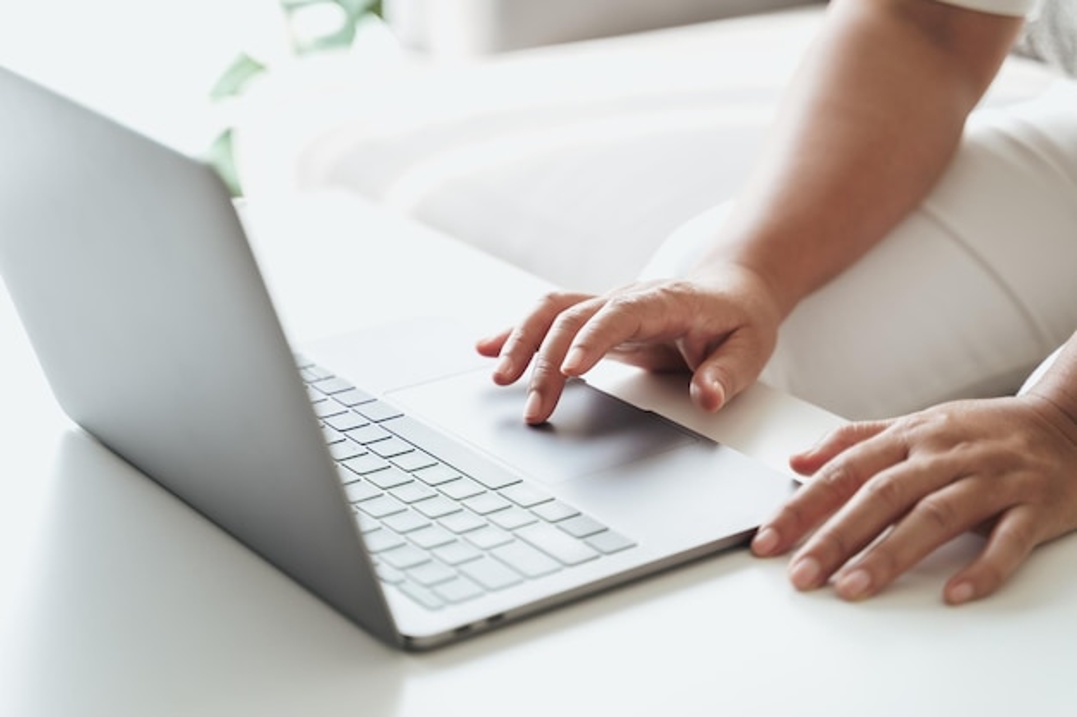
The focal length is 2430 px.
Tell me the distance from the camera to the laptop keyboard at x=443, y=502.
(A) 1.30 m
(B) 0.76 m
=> A
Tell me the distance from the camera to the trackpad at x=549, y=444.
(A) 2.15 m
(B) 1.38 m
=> B
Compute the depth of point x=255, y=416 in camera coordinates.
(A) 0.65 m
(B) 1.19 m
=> B
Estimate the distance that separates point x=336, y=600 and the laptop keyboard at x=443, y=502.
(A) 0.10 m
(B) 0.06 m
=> A
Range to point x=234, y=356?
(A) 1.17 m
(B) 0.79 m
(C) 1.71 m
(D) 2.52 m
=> A
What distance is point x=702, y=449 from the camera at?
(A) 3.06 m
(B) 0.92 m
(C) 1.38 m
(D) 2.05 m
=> C
